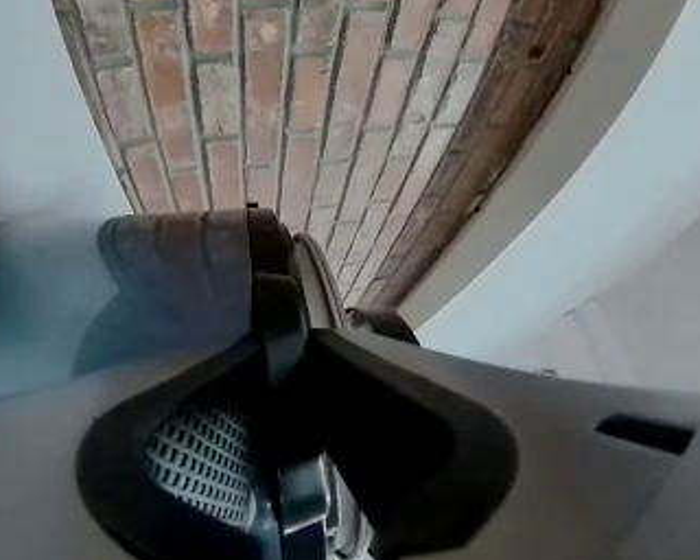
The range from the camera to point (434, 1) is 28.8 cm.
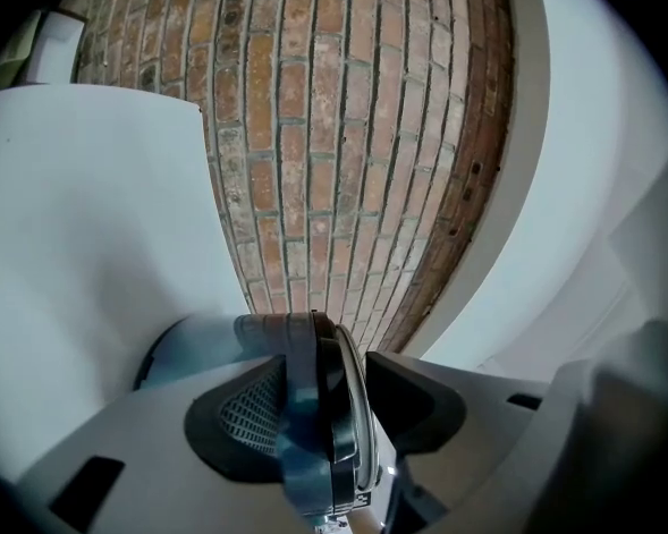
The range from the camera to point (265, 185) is 30.9 cm.
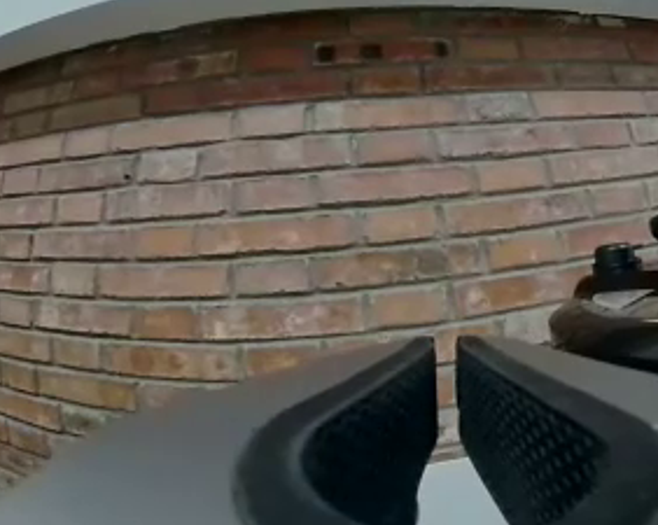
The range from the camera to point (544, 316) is 44.8 cm.
